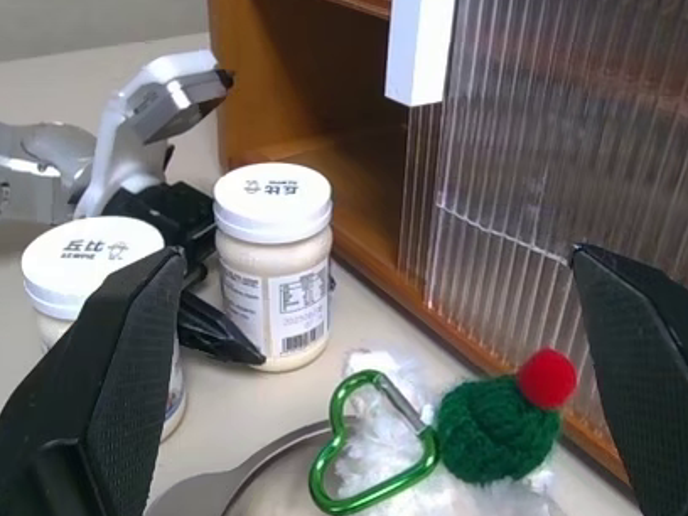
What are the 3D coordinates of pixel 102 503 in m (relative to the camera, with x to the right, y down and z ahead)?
(-0.026, 0.027, 0.074)

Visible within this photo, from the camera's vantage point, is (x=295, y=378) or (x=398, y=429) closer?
(x=398, y=429)

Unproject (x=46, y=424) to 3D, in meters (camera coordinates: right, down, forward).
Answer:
(-0.031, 0.017, 0.070)

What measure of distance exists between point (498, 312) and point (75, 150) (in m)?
0.24

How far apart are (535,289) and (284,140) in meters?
0.24

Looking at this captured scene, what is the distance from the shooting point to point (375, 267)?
14.63 inches

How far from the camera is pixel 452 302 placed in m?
0.33

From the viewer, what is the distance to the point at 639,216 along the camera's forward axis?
243 mm

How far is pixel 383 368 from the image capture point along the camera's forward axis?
227 millimetres

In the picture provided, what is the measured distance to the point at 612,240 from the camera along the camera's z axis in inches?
10.01

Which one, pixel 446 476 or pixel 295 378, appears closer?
pixel 446 476

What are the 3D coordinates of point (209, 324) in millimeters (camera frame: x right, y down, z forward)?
(-62, 30, 310)

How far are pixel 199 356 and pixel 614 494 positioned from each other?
0.20 meters

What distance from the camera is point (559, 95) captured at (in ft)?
0.82

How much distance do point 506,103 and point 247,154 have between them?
23.3 centimetres

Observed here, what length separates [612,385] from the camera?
96mm

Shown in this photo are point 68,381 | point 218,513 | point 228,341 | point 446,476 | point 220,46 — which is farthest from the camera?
point 220,46

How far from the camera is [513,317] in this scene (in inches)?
12.05

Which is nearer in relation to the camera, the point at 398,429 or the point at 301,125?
the point at 398,429

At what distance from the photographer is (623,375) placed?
0.09 metres

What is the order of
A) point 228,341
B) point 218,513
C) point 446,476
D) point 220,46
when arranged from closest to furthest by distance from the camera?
1. point 446,476
2. point 218,513
3. point 228,341
4. point 220,46

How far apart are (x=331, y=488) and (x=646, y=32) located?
0.18m

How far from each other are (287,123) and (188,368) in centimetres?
20.1
